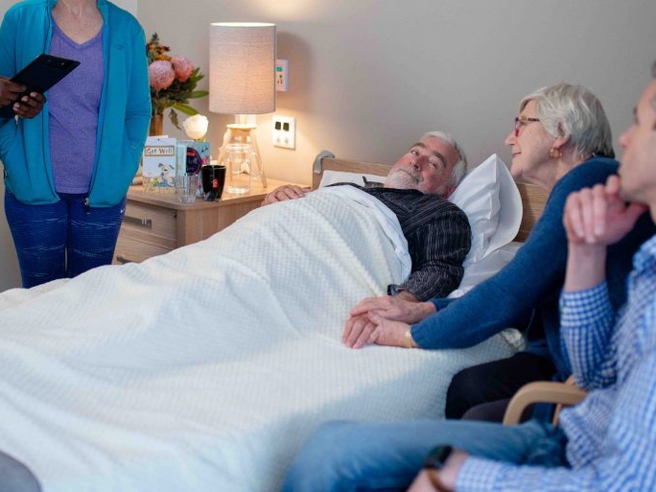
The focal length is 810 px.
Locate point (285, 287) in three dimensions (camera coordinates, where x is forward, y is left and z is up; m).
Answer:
(1.96, 0.10, -0.10)

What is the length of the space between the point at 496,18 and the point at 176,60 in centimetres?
127

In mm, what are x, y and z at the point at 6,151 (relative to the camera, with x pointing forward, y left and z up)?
(2413, 958, 283)

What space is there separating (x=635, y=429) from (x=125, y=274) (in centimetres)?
129

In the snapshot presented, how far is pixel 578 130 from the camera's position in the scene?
5.65 ft

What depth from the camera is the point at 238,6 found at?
337 cm

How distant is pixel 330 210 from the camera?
86.7 inches

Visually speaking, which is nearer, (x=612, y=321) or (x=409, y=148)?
(x=612, y=321)

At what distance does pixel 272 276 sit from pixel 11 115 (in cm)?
100

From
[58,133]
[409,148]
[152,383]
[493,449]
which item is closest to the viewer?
[493,449]

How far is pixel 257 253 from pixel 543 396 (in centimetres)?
88

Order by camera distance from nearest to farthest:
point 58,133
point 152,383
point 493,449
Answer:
point 493,449 → point 152,383 → point 58,133

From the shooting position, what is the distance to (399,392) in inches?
65.9

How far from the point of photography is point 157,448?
4.45ft

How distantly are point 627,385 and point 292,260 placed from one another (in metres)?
1.06

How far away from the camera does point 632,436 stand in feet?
3.39

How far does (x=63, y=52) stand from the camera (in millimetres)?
2393

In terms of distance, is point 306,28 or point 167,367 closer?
point 167,367

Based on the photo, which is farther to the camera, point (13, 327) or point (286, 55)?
point (286, 55)

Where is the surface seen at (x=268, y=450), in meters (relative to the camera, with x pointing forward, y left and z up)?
(1.45, 0.11, -0.37)

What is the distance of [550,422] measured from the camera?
1450mm

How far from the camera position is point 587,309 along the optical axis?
126cm

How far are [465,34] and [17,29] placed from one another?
140 centimetres
